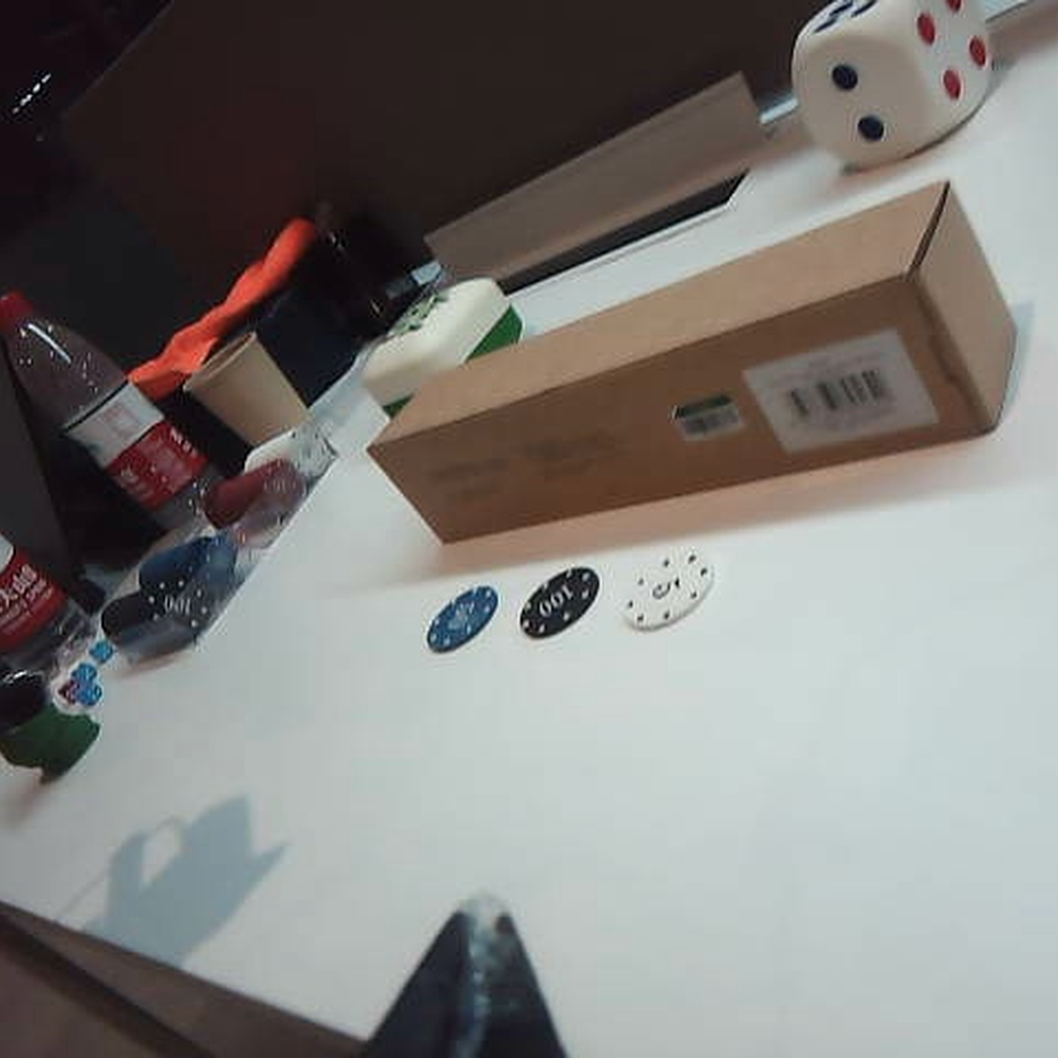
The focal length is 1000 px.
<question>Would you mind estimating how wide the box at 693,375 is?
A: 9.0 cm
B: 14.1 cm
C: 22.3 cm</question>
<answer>A</answer>
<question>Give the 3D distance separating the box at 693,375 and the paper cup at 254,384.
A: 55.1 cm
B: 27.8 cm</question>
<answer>A</answer>
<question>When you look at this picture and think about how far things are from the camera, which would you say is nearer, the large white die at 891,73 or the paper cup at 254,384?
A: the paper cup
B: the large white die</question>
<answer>B</answer>
